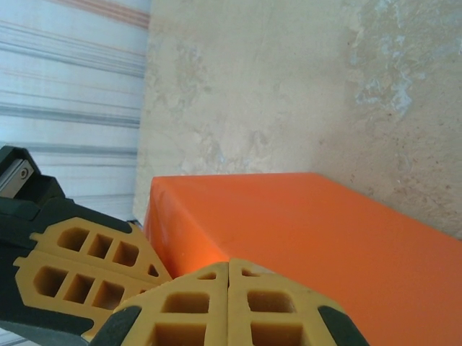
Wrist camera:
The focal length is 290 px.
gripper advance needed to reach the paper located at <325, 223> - 0.058m
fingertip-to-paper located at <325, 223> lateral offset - right 0.051m
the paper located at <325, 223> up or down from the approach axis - down
